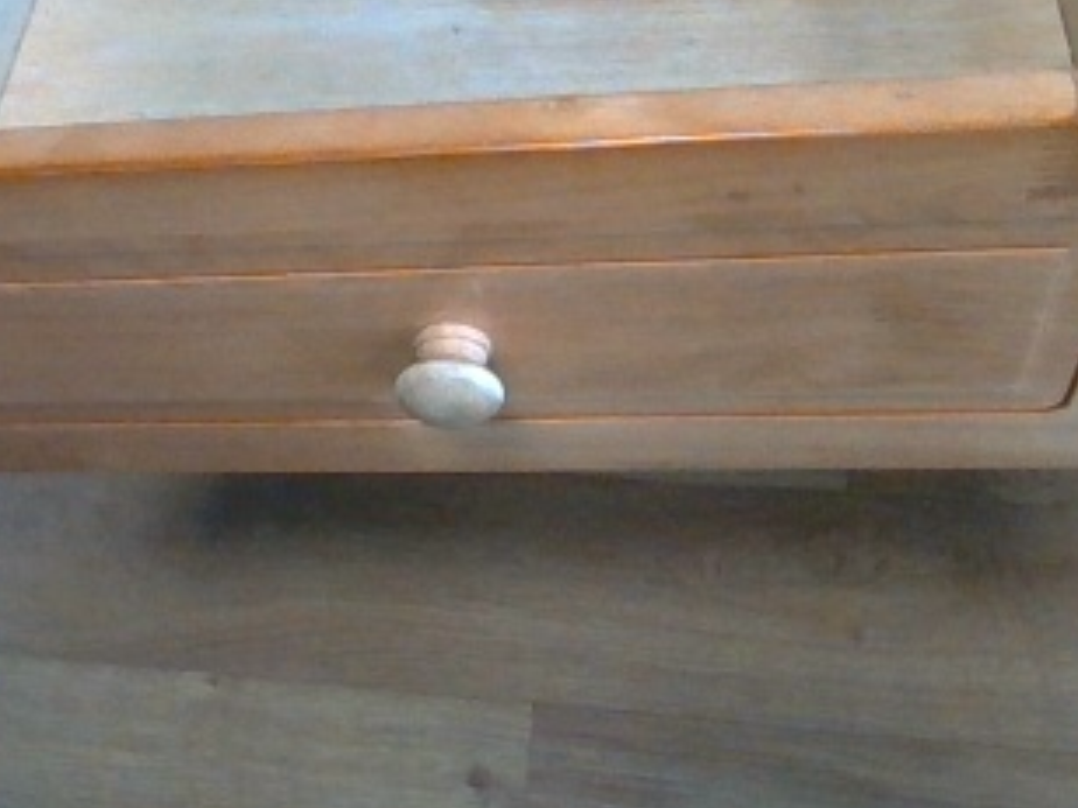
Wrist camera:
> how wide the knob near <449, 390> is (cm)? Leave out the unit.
2.2
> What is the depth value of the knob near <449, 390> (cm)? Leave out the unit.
31.6
